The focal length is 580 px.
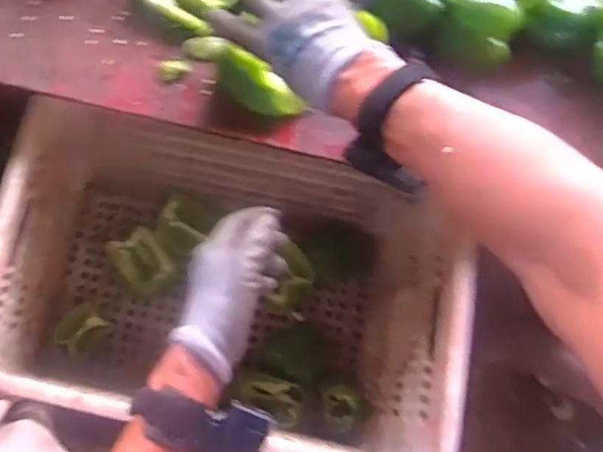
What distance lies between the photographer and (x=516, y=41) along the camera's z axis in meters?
0.761

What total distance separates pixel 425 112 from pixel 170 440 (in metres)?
0.295

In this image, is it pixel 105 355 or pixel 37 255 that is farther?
pixel 105 355

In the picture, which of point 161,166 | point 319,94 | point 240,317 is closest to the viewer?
point 240,317

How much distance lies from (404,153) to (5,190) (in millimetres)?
437

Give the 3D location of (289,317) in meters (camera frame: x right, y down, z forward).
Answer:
(-0.024, 0.147, 0.955)

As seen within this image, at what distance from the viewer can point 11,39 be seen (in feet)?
2.001

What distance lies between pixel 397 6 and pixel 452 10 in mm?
58

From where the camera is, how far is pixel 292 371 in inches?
36.97

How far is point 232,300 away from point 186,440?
10.8 cm

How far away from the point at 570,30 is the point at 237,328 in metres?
0.525

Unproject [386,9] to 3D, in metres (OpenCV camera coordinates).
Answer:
(0.090, -0.247, 0.711)

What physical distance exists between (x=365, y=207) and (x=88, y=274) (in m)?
0.453

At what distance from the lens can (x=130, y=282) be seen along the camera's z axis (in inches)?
34.87

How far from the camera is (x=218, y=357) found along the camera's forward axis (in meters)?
0.426

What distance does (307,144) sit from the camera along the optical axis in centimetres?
65.6

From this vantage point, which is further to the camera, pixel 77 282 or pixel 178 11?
pixel 77 282

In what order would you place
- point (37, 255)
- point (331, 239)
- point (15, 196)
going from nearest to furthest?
point (15, 196), point (37, 255), point (331, 239)

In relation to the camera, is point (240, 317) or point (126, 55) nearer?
point (240, 317)

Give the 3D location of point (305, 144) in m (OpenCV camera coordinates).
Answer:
(0.001, -0.088, 0.655)

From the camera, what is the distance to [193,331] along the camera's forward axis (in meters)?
0.425

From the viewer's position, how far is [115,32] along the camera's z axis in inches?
25.12

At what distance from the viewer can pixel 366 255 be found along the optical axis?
3.422 feet
